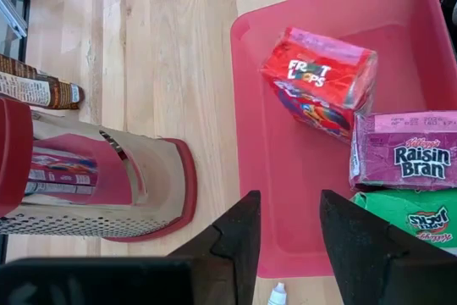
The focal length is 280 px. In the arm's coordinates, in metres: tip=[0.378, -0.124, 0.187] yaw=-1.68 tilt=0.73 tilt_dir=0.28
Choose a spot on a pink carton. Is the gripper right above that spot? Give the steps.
Pink carton: pixel (424, 150)
Spot straight below the gripper: (332, 224)
Error right in the picture ≈ 0.065 m
Error up in the picture ≈ 0.032 m
Picture right, in the arm's axes = (cos(yaw), sin(yaw)) = (cos(-1.68), sin(-1.68)) = (-0.109, -0.994)
Picture up, in the arm's axes = (-sin(yaw), cos(yaw)) = (0.994, -0.109)
Move = error right × picture right + error up × picture up = 0.065 × (-0.109, -0.994) + 0.032 × (0.994, -0.109) = (0.025, -0.068) m
New position = tip + move = (0.378, -0.124) + (0.025, -0.068) = (0.403, -0.192) m
Length of the move = √(0.025² + (-0.068)²) = 0.072 m
Lined up (within 0.02 m)? 0.072 ≥ 0.02, so no
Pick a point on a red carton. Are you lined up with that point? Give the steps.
Red carton: pixel (319, 80)
Spot straight below the gripper: (332, 224)
Error right in the picture ≈ 0.009 m, ignoring height (the point only appears left of the landing spot because of the viewpoint)
Error up in the picture ≈ 0.090 m
Picture right, in the arm's axes = (cos(yaw), sin(yaw)) = (cos(-1.68), sin(-1.68)) = (-0.109, -0.994)
Picture up, in the arm's axes = (-sin(yaw), cos(yaw)) = (0.994, -0.109)
Move = error right × picture right + error up × picture up = 0.009 × (-0.109, -0.994) + 0.090 × (0.994, -0.109) = (0.088, -0.019) m
New position = tip + move = (0.378, -0.124) + (0.088, -0.019) = (0.466, -0.143) m
Length of the move = √(0.088² + (-0.019)²) = 0.090 m
Lined up (within 0.02 m)? 0.090 ≥ 0.02, so no
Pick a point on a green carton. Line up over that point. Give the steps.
Green carton: pixel (435, 218)
Spot straight below the gripper: (332, 224)
Error right in the picture ≈ 0.065 m
Error up in the picture ≈ -0.005 m, ignoring height (the point only appears above the landing spot because of the viewpoint)
Picture right, in the arm's axes = (cos(yaw), sin(yaw)) = (cos(-1.68), sin(-1.68)) = (-0.109, -0.994)
Picture up, in the arm's axes = (-sin(yaw), cos(yaw)) = (0.994, -0.109)
Move = error right × picture right + error up × picture up = 0.065 × (-0.109, -0.994) + (-0.005) × (0.994, -0.109) = (-0.012, -0.064) m
New position = tip + move = (0.378, -0.124) + (-0.012, -0.064) = (0.366, -0.188) m
Length of the move = √((-0.012)² + (-0.064)²) = 0.065 m
Lined up before the move (within 0.02 m)? 0.065 ≥ 0.02, so no
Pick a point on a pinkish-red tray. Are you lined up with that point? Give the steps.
Pinkish-red tray: pixel (274, 191)
Spot straight below the gripper: (332, 224)
Error right in the picture ≈ -0.059 m
Error up in the picture ≈ 0.036 m
Picture right, in the arm's axes = (cos(yaw), sin(yaw)) = (cos(-1.68), sin(-1.68)) = (-0.109, -0.994)
Picture up, in the arm's axes = (-sin(yaw), cos(yaw)) = (0.994, -0.109)
Move = error right × picture right + error up × picture up = -0.059 × (-0.109, -0.994) + 0.036 × (0.994, -0.109) = (0.042, 0.055) m
New position = tip + move = (0.378, -0.124) + (0.042, 0.055) = (0.420, -0.069) m
Length of the move = √(0.042² + 0.055²) = 0.069 m
Lined up (within 0.02 m)? 0.069 ≥ 0.02, so no
